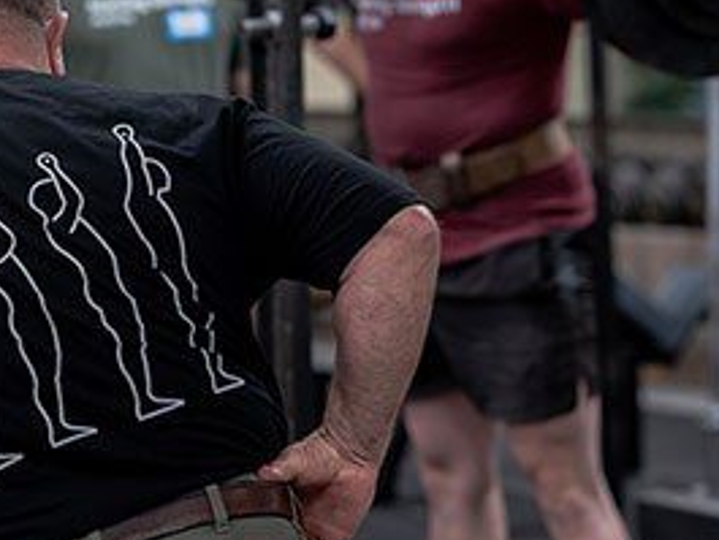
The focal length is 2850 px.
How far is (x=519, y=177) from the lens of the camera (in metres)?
4.59

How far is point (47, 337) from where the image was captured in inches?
101

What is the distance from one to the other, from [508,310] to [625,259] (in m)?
4.19

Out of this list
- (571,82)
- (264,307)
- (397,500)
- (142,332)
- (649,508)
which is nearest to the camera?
(142,332)

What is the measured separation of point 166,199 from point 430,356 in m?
2.05

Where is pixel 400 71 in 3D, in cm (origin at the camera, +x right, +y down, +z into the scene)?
(7, -32, 465)

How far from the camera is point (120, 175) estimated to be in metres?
2.60

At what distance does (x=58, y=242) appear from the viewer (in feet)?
8.41

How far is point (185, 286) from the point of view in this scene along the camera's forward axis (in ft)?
8.61

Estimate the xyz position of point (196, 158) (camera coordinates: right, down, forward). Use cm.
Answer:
(-15, -10, 264)

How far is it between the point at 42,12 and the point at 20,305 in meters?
0.32

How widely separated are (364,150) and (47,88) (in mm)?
4012

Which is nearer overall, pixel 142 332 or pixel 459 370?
pixel 142 332

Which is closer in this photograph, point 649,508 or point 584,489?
point 584,489

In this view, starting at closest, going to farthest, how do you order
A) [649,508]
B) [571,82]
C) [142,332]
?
[142,332]
[649,508]
[571,82]

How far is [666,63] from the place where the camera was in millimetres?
4124

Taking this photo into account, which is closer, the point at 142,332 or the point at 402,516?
the point at 142,332

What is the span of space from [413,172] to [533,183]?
19cm

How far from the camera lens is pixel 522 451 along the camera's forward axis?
179 inches

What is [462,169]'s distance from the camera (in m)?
4.57

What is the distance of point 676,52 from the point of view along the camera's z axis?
13.6 feet

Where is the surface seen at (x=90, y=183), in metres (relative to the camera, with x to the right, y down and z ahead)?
(-0.24, -0.08, 2.59)

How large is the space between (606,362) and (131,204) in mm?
3881
